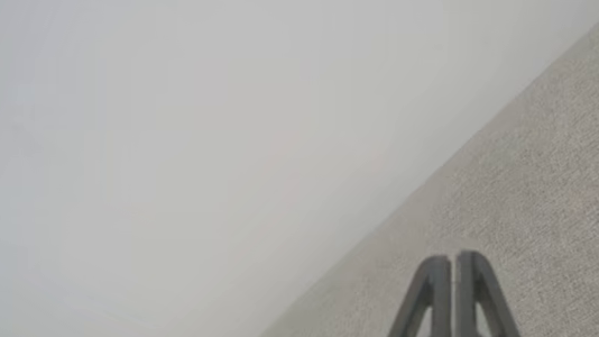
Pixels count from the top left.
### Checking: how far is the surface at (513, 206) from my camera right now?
296 millimetres

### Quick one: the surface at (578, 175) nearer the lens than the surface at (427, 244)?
Yes

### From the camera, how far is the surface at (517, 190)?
302 millimetres

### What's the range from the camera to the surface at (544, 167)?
289 millimetres

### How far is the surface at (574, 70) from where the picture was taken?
329 millimetres

